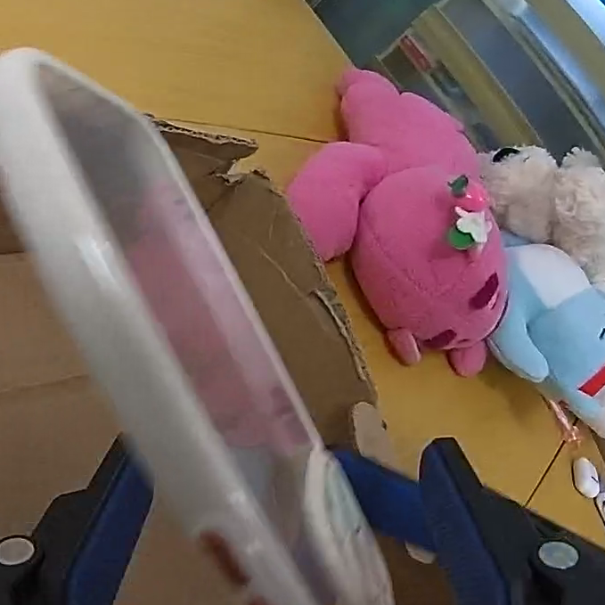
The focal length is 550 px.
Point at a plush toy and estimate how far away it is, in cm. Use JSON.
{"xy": [397, 201], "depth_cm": 37.8}
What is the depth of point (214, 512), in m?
0.074
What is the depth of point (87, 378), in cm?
22.9
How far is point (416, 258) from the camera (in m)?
0.360
